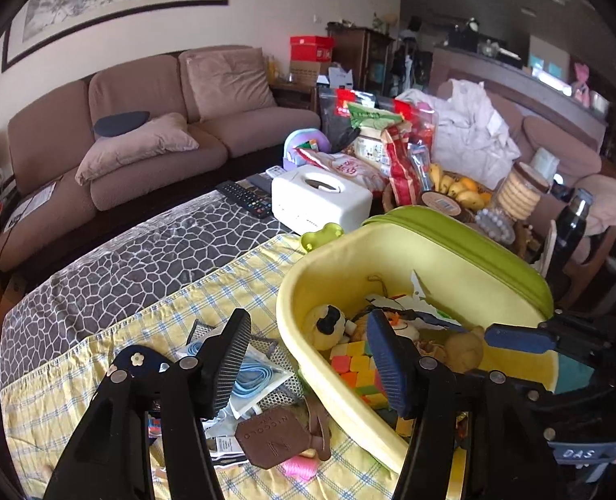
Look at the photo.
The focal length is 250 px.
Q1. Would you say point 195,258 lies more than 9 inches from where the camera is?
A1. yes

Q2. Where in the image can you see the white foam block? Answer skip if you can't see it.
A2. skip

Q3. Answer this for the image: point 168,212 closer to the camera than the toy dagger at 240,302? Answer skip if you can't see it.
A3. skip

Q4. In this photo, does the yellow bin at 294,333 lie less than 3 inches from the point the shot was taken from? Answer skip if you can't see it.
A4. no

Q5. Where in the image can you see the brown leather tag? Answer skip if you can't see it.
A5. 269,437

